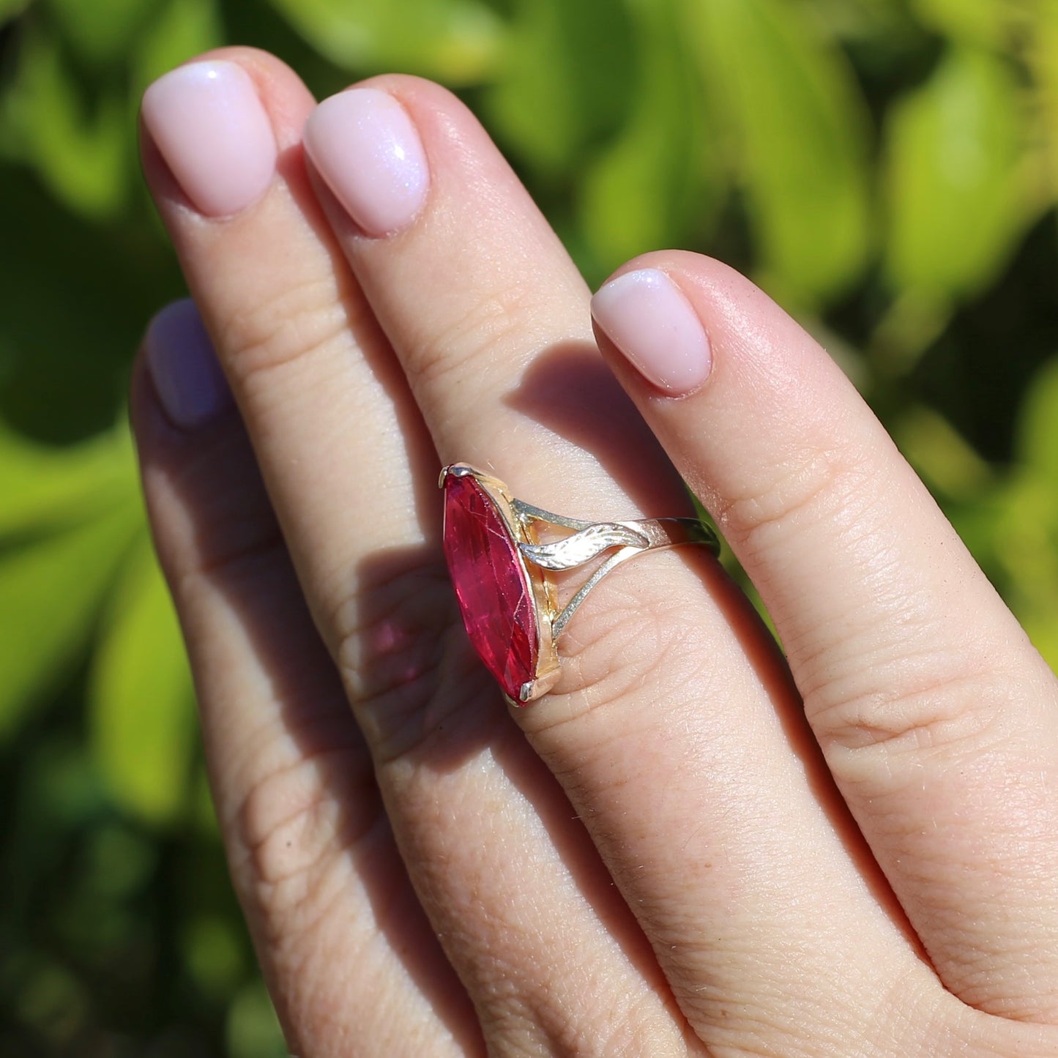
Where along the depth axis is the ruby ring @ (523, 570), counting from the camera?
~134mm
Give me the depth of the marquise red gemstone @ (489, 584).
~137mm
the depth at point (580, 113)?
~164mm
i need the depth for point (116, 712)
~186mm
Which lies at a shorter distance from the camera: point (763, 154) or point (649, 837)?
Point (649, 837)
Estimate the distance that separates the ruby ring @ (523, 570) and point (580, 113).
~53mm
